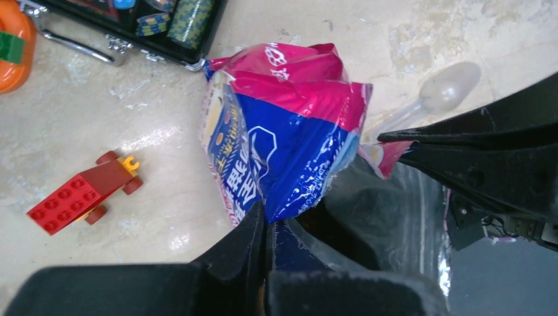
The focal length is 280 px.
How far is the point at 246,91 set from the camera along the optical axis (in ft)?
0.442

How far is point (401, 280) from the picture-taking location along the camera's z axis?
0.116 feet

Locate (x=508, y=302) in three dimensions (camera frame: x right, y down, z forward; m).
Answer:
(0.466, 0.294, 0.580)

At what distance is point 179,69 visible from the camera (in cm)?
39.4

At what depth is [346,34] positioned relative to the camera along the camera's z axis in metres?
0.433

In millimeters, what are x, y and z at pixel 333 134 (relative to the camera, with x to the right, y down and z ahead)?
(19, -10, 109)

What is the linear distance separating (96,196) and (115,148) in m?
0.132

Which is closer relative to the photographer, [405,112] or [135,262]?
[135,262]

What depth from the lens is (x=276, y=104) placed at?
12.5cm

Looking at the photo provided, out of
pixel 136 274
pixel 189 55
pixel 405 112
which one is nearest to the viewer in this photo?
pixel 136 274

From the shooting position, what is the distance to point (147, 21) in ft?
1.116

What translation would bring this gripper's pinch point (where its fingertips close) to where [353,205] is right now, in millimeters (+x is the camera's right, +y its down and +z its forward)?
(67, 13, 90)

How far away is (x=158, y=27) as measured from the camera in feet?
1.129

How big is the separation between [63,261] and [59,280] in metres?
0.488

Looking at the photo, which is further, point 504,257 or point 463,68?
point 504,257

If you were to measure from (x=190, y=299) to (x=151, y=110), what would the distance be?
40.7 cm

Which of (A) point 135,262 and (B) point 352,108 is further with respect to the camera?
(A) point 135,262

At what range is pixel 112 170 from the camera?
1.117 ft

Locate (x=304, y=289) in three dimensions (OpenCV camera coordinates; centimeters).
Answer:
(0.2, 1.5, 3.3)

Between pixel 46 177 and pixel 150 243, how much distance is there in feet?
0.542

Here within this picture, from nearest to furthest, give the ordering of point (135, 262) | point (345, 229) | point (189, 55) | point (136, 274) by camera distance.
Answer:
point (136, 274), point (345, 229), point (189, 55), point (135, 262)

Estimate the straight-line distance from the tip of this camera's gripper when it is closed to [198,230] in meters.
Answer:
0.323

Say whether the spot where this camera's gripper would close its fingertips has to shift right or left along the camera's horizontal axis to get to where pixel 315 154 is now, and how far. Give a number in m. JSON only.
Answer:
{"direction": "right", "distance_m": 0.020}

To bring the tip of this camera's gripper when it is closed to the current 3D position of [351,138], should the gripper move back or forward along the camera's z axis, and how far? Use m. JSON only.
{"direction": "back", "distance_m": 0.037}

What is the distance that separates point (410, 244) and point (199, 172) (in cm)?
31.5

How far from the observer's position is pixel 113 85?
0.381 metres

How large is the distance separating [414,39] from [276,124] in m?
0.435
